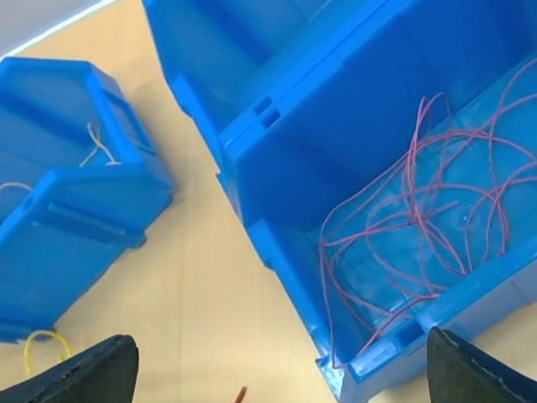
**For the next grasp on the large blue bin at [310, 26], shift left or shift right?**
right

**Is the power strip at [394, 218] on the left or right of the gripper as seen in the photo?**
not visible

